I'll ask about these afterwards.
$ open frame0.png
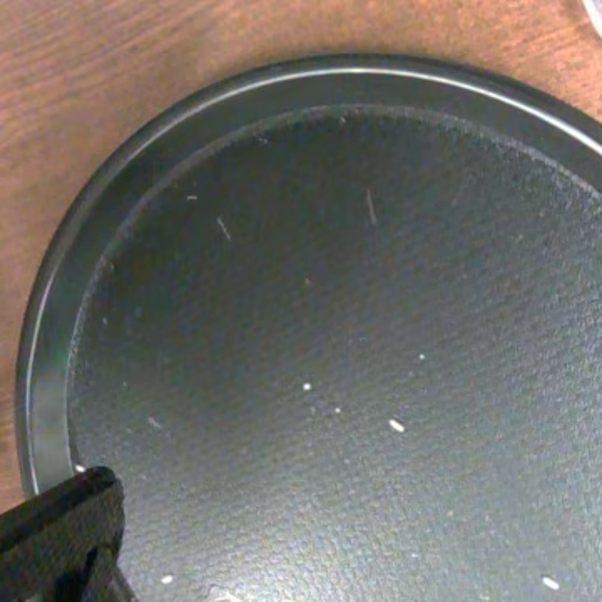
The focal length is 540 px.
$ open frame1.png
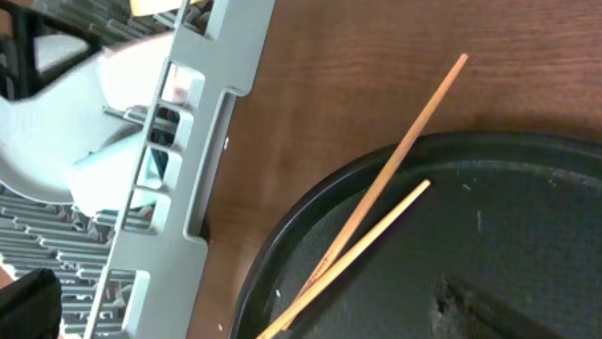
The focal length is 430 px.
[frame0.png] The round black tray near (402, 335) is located 14.2 centimeters from the end effector's fingertips.
